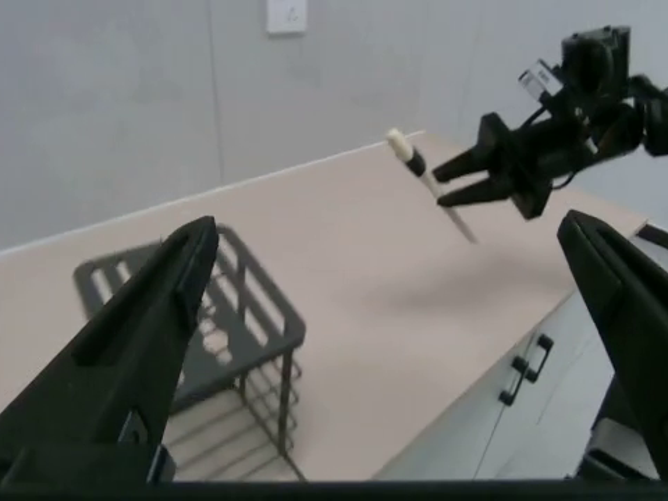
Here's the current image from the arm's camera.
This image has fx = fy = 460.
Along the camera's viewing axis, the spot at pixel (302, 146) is ninety-seven centimetres out.
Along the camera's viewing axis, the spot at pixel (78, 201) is seventy centimetres out.
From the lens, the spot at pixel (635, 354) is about nine centimetres away.
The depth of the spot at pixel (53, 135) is sixty-five centimetres.
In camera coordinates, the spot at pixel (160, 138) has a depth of seventy-five centimetres.
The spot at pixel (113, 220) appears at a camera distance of seventy-six centimetres.
